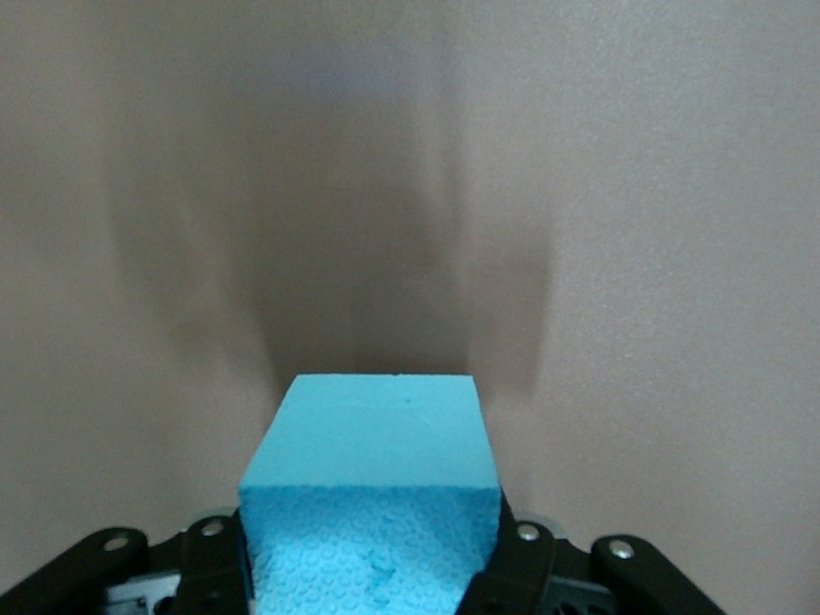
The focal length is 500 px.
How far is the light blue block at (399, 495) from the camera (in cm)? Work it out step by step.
Physical size ≈ 5.7 cm
Endpoints: (240, 495), (500, 495)
Size in pixels = 500 − 240 = 260 px
Distance from the camera = focal length × physical size / size in pixels = 500 × 5.7 / 260 = 11.0 cm
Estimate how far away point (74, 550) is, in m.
0.10
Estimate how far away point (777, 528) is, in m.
0.17
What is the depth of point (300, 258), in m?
0.17
